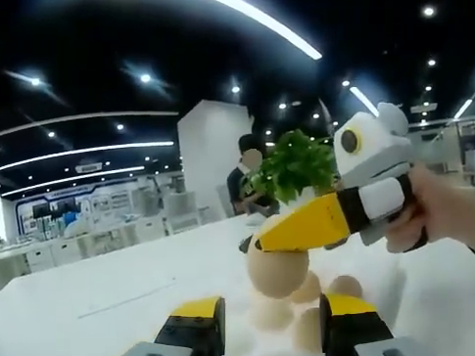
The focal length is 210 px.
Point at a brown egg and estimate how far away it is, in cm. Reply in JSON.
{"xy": [308, 291], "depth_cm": 20.9}
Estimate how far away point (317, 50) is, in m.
2.101
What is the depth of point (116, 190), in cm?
408.7
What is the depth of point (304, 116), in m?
4.810
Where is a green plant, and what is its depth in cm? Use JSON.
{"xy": [300, 162], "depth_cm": 68.1}
